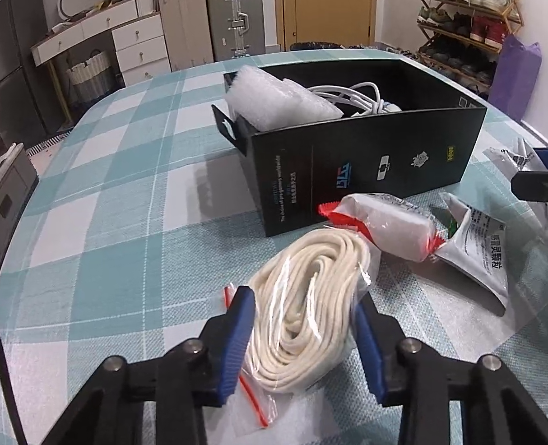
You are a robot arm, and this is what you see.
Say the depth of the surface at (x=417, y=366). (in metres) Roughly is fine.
about 0.06 metres
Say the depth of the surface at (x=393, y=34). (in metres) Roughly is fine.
about 1.86 metres
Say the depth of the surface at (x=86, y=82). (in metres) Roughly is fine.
about 1.39 metres
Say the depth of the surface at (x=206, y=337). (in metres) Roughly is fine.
about 0.08 metres
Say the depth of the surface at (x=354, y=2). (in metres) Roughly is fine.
about 1.78 metres
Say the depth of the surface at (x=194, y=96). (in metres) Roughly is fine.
about 0.37 metres
